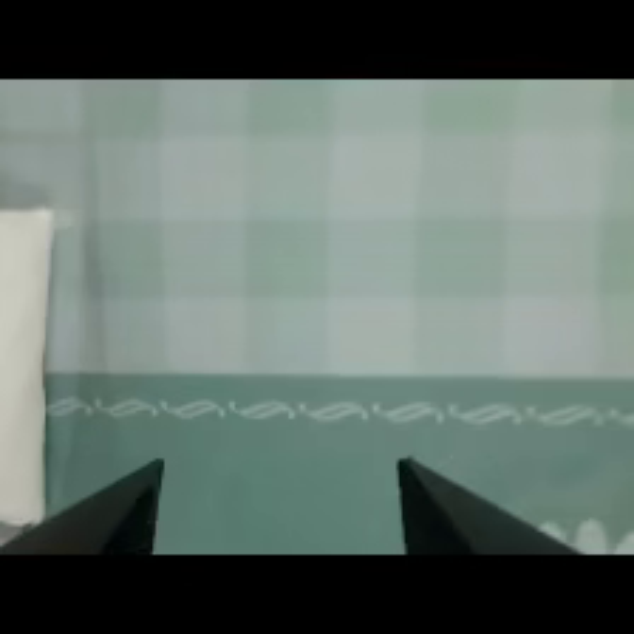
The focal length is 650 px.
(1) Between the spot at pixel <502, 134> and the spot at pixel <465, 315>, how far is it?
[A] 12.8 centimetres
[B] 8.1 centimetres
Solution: B
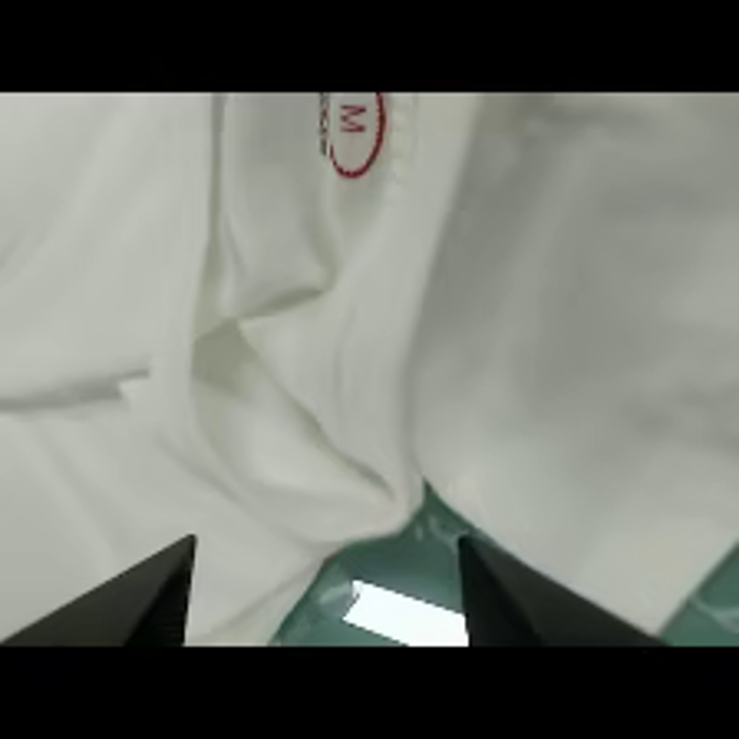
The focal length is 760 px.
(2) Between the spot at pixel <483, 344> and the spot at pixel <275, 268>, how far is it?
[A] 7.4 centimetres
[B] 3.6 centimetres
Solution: A
